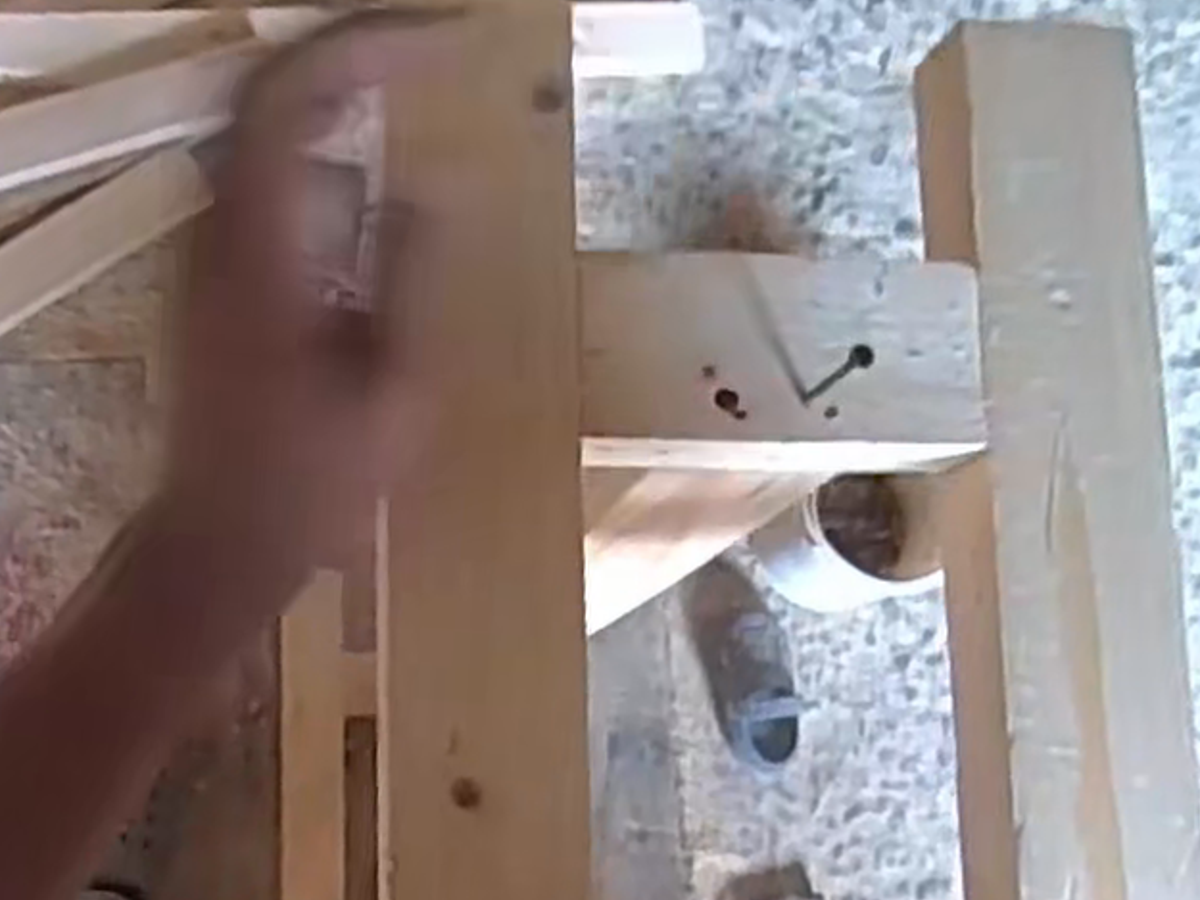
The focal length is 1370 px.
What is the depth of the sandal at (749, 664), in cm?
151.7
